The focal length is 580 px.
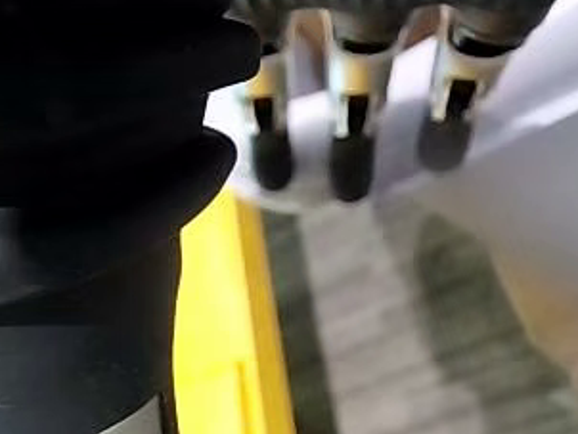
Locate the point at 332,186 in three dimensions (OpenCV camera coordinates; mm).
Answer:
(13, -9, 169)

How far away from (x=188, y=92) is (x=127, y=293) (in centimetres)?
2.4

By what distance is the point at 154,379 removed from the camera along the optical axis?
0.254 feet

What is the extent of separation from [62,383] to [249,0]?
0.073m

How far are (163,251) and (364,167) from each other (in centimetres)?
10.4

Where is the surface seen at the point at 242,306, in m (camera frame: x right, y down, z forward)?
(-0.041, 0.079, 0.507)

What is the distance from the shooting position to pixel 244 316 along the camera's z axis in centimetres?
50.4

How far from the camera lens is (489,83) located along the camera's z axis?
142 millimetres

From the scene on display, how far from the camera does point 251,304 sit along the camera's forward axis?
0.522 metres

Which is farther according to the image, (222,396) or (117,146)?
(222,396)

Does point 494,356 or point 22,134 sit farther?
point 494,356

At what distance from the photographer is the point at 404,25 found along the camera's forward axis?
123 mm

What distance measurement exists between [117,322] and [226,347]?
17.28 inches

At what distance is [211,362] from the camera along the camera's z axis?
0.493 meters

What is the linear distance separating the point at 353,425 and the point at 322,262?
0.618ft

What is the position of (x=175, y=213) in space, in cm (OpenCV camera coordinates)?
(-1.3, 0.0, 6.5)

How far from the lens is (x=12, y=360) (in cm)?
6.1

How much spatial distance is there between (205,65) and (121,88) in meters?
0.012

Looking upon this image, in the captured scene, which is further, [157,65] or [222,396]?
[222,396]

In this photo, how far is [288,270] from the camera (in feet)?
2.357

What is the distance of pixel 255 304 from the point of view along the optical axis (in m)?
0.536
